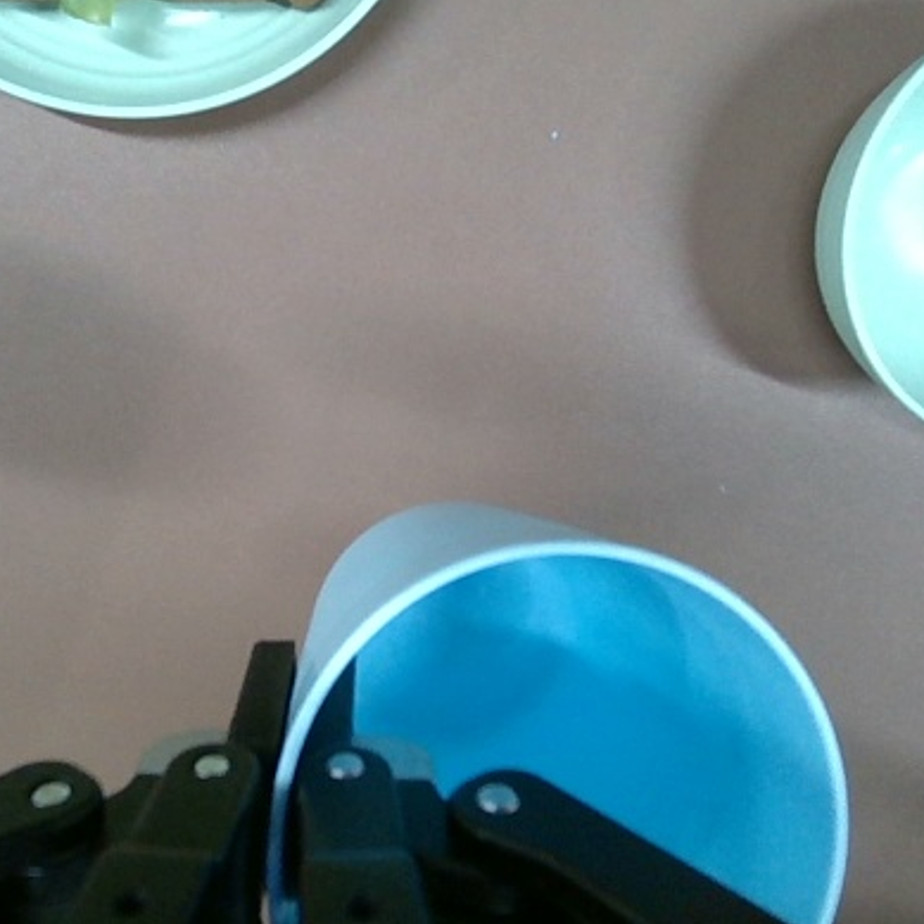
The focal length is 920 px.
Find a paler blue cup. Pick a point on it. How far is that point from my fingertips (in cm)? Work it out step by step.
Where the fingertips would meet: pixel (301, 731), depth ≈ 16.4 cm
Paler blue cup: pixel (511, 640), depth ≈ 21.5 cm
Ahead = object depth - fingertip depth = 21.5 - 16.4 = 5.1 cm
Right of the fingertips ≈ 4.6 cm
Down from the fingertips ≈ -0.2 cm
Distance = √(ahead² + right² + down²) = √(5.1² + 4.6² + (-0.2)²) = 6.9 cm
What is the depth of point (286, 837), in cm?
12.0
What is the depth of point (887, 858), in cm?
37.2
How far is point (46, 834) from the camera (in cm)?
10.5
